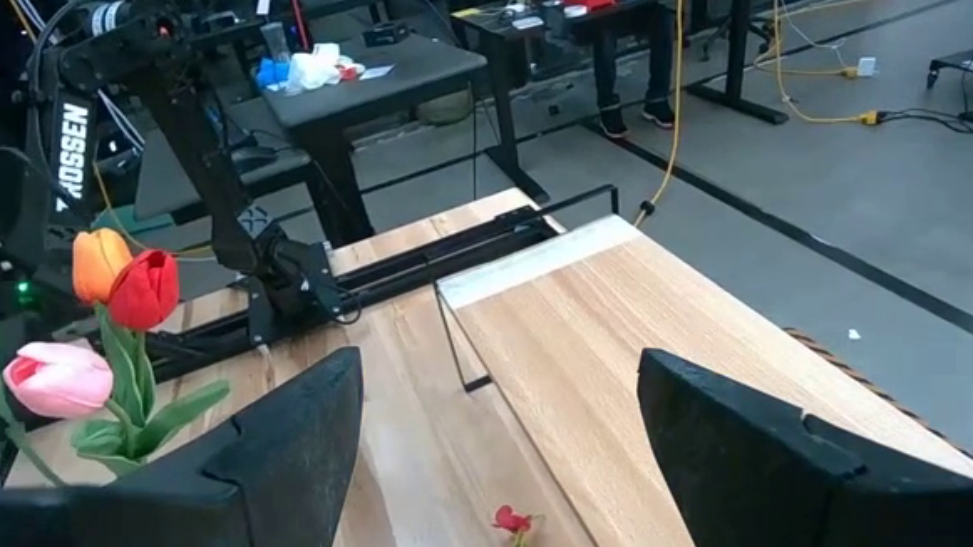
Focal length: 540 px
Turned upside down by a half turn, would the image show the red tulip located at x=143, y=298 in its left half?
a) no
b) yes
a
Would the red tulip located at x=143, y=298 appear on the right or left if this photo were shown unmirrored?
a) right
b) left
b
